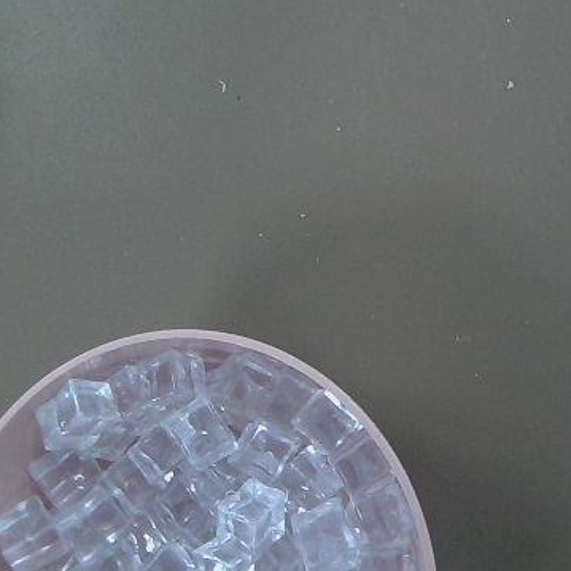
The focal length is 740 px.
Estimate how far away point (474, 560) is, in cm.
35.6
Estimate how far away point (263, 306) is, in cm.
38.6
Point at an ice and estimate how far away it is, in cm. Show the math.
Position in the image: (62, 474)
Edge pixels: (41, 489), (88, 458)
Span in the image = sqrt((88 - 41)^2 + (489 - 458)^2) = 56 px
Actual span ≈ 2.3 cm
Depth = focal length * actual span / span in the image = 740 * 2.3 / 56 = 30.4 cm
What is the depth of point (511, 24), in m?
0.385
